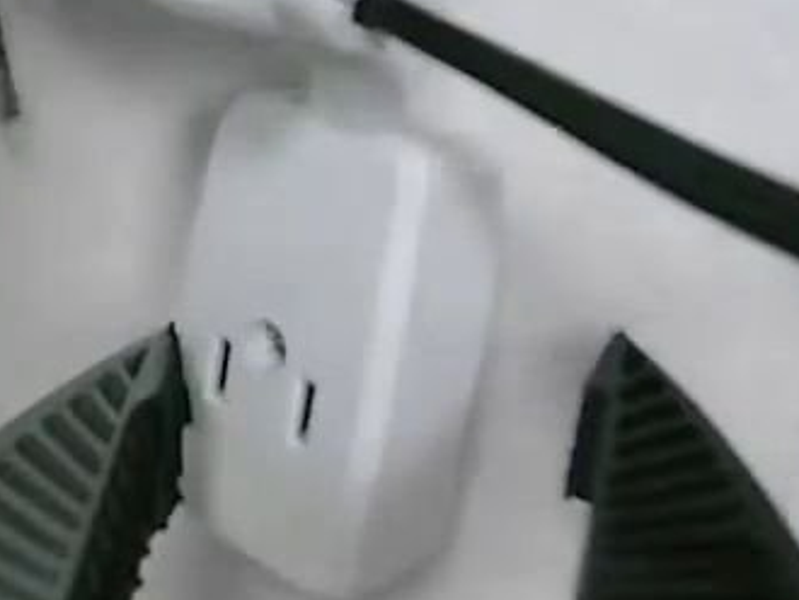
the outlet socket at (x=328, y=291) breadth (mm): 40
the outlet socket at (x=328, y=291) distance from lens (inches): 5
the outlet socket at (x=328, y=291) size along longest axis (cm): 6
